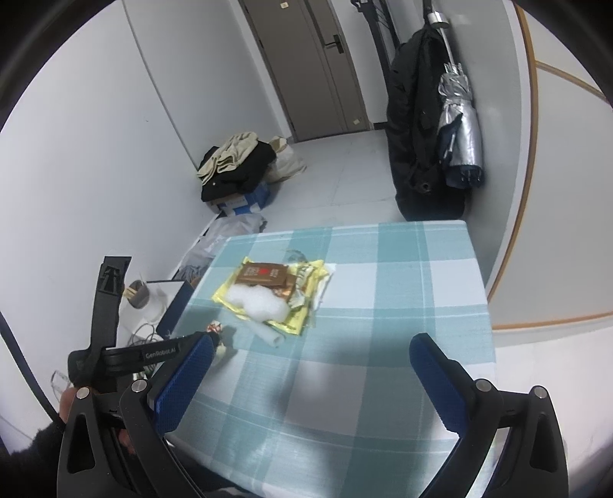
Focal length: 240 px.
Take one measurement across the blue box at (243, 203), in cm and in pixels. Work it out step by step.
Actual span ≈ 33.8 cm
Edges: (223, 211), (270, 193)
Apparent span = √((270 - 223)² + (211 - 193)²) = 50 px
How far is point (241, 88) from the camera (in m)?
1.584
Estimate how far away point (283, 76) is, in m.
1.851
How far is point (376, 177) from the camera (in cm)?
135.0
